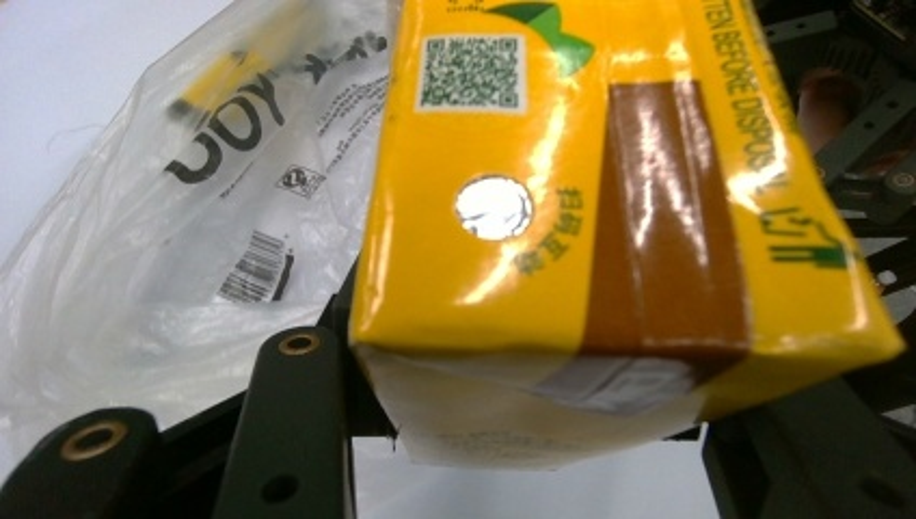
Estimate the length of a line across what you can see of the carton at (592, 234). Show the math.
Physical span ≈ 5.1 cm
Edge pixels: (366, 234), (847, 234)
Apparent span = 847 - 366 = 481 px
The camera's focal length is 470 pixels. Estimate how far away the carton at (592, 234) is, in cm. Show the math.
Distance = focal length · physical span / apparent span = 470 · 5.1 / 481 = 5.0 cm
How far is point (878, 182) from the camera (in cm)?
16.1
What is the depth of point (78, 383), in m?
0.184
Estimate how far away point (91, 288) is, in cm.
19.9
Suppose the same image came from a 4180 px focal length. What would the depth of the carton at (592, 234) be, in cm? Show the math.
Distance = focal length · physical span / apparent span = 4180 · 5.1 / 481 = 44.3 cm
